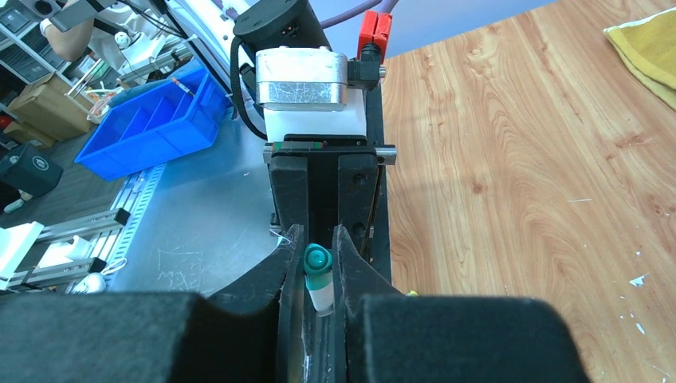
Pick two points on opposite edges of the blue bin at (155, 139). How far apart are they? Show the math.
Physical span ≈ 37.0 cm
Opposite edges: (74, 161), (226, 98)
Apparent span = √((226 - 74)² + (161 - 98)²) = 165 px
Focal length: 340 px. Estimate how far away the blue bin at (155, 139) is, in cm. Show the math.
Distance from the camera = focal length × physical span / apparent span = 340 × 37.0 / 165 = 76.2 cm
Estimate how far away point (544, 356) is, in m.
0.03
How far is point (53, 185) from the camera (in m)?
2.98
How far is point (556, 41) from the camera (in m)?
0.51
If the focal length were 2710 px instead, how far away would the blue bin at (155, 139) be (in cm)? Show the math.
Distance from the camera = focal length × physical span / apparent span = 2710 × 37.0 / 165 = 607.7 cm
